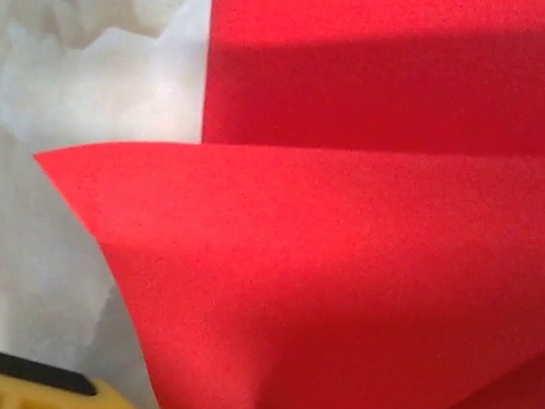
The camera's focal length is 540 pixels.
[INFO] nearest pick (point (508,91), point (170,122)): Point (508,91).
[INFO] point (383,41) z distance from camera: 3.1 in.
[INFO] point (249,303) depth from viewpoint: 3.5 in.
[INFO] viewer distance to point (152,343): 4.2 in.
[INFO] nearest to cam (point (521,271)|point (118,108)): Point (521,271).
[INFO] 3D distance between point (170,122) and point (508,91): 2.7 in.
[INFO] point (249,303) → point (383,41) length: 1.8 in.
